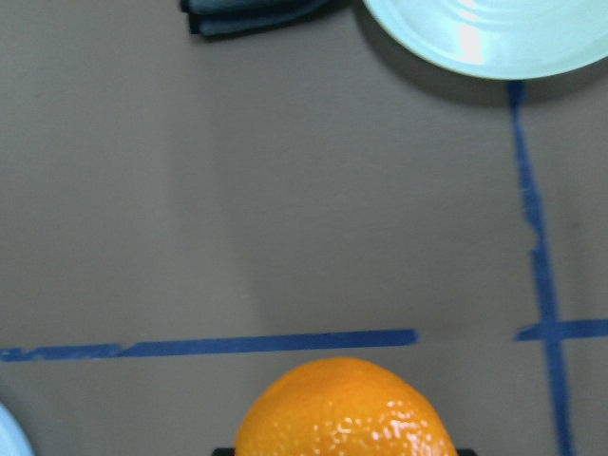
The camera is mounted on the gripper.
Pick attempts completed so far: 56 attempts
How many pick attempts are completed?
So far, 56 attempts have been completed.
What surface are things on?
A grey surface with blue lines
Which is further off, the surface at x=227, y=79 or the surface at x=492, y=189?
The surface at x=227, y=79
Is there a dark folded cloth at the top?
Yes, at the top edge.
The surface at x=370, y=288: more than 41 cm from the lens or not? Write 1 for yes and 0 for no.
0
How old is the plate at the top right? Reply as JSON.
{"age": null, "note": "can't tell from the photo"}
Does the camera see the surface at x=479, y=205 from a shorter distance than the surface at x=127, y=294? Write 1 for yes and 0 for no.
1
Okay, the surface at x=476, y=300 versus the orange at x=347, y=408: which one's closer to the camera?
The orange at x=347, y=408
